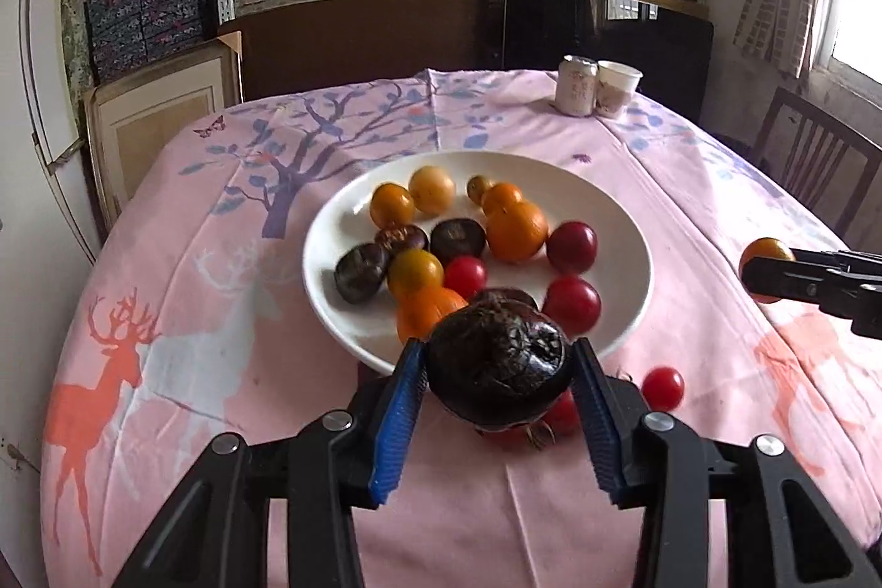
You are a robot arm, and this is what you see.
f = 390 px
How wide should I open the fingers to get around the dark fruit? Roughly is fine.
4 cm.
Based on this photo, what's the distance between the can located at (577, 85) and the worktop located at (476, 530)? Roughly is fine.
57 cm.
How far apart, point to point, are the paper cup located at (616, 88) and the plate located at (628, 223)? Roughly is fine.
35 cm.
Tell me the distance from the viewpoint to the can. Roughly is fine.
55 cm.
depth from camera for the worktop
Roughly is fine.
16 cm.
